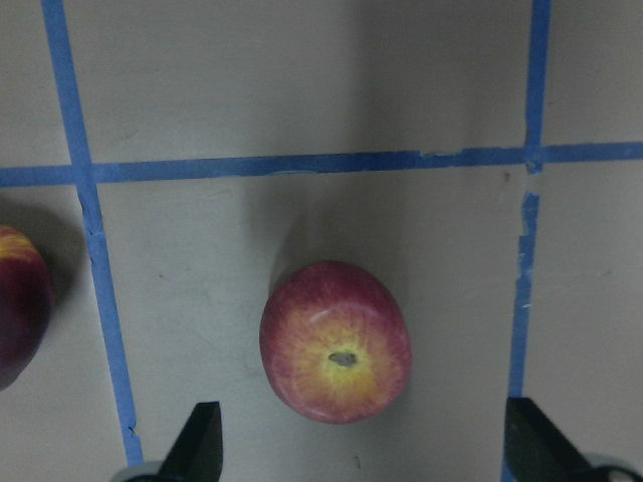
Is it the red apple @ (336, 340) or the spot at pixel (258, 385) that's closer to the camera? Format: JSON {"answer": "red apple @ (336, 340)"}
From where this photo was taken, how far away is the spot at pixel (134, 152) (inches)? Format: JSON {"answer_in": 9.2}
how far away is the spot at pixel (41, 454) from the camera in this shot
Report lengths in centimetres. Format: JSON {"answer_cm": 27.9}
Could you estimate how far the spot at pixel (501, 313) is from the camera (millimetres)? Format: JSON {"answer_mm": 278}
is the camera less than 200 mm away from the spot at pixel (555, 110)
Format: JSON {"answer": false}
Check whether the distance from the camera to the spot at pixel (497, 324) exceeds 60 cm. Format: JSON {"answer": false}
